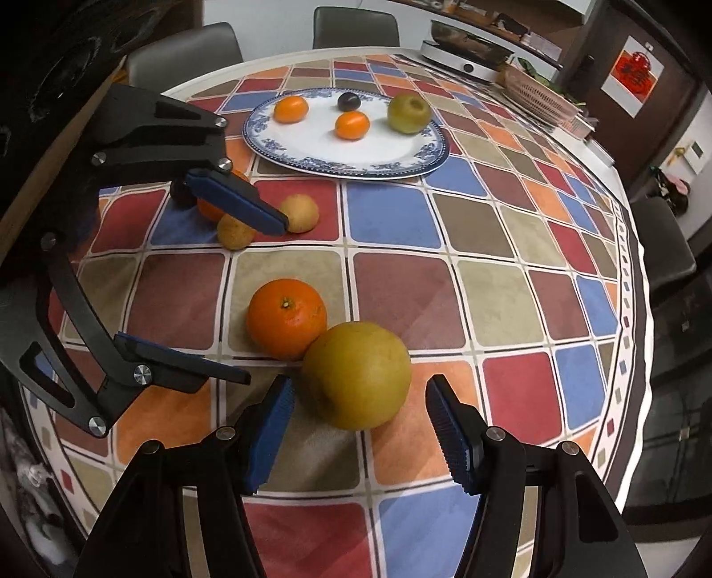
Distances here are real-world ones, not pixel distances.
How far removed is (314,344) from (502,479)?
91 millimetres

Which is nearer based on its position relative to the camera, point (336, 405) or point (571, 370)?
point (336, 405)

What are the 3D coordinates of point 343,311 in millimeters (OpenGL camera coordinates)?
(-10, -3, -159)

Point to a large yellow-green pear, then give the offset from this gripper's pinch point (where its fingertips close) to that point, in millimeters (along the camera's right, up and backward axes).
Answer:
(357, 375), offset (-2, 11, 27)

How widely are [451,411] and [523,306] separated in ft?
0.458

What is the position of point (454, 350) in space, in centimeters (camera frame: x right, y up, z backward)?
(5.8, -2.7, -16.0)

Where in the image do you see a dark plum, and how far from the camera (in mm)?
[180,193], 160 mm

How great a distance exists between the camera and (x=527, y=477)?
61 mm

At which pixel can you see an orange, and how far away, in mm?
[287, 318], 119 mm

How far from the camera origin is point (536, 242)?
22.4 cm

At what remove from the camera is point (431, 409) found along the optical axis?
11.1 centimetres

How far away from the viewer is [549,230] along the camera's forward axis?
24.0 cm

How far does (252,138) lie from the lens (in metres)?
0.203

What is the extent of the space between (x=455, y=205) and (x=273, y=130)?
190 millimetres

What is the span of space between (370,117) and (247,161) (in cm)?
15.8

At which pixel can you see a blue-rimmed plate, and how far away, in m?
[311,164], 0.196 m

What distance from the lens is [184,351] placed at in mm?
131

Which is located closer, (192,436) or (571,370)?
(192,436)

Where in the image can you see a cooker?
(467, 64)

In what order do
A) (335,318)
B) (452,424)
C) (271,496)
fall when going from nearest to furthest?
(452,424) < (271,496) < (335,318)

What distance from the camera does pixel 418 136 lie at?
25.4 cm

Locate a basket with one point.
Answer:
(536, 90)

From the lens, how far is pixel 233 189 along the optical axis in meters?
0.109
